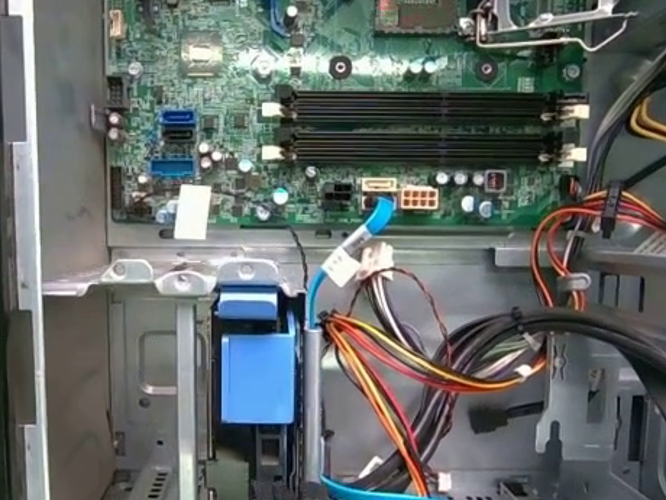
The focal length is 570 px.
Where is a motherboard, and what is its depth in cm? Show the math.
Location: (301, 73)
Edge pixels: (107, 78), (581, 78)
Apparent span = 581 - 107 = 474 px
True span: about 24.1 cm
Depth = focal length * true span / apparent span = 570 * 24.1 / 474 = 29.0 cm
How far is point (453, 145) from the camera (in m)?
0.290
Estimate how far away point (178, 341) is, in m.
0.168
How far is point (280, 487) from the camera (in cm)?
16.9
